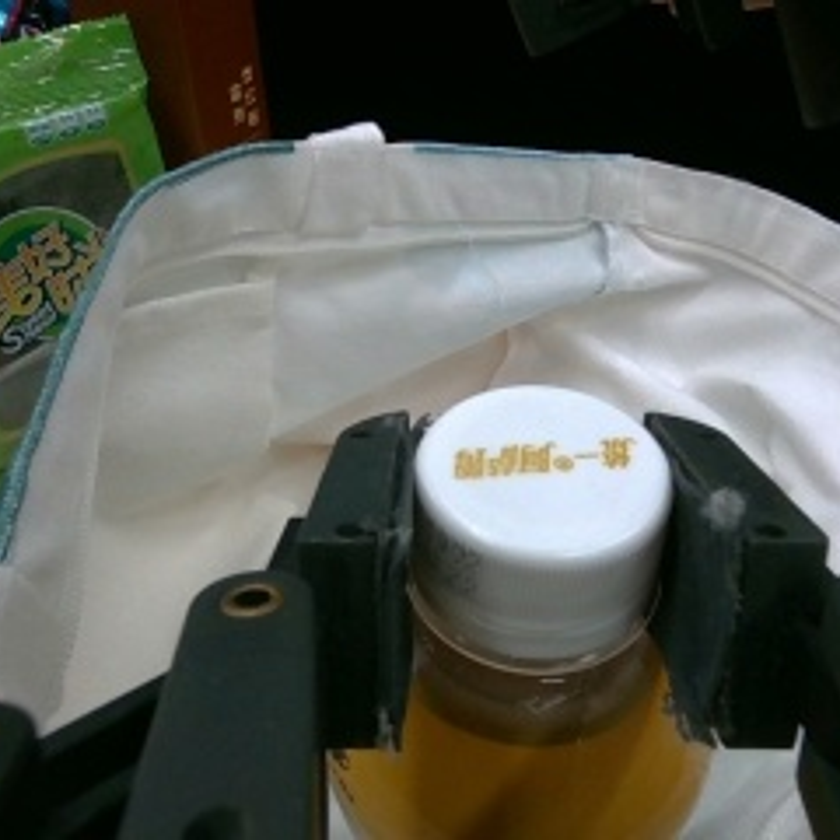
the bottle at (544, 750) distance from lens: 8.8 centimetres
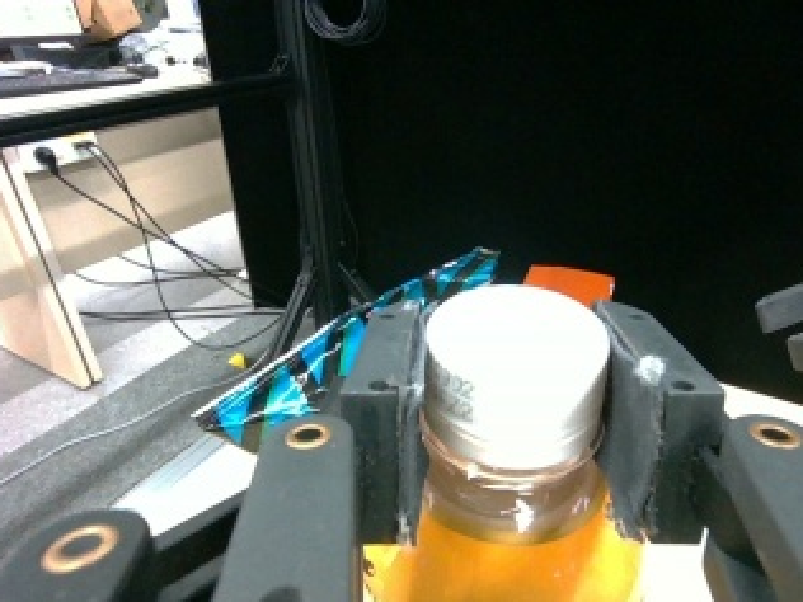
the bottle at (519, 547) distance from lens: 8.7 centimetres
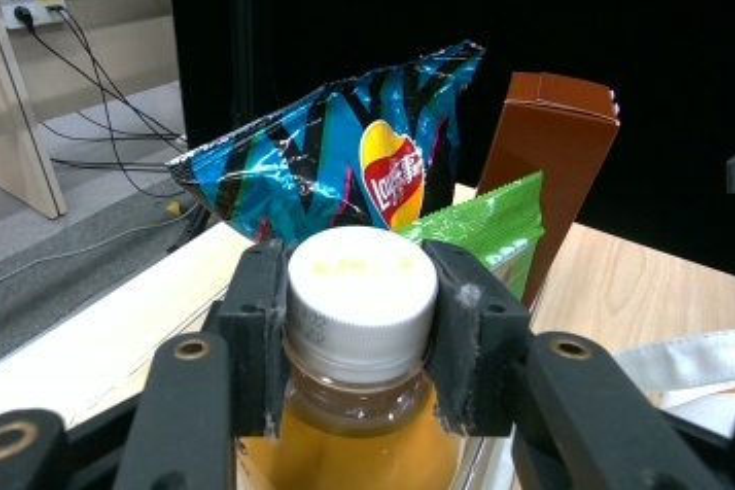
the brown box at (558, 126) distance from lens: 20.0 centimetres
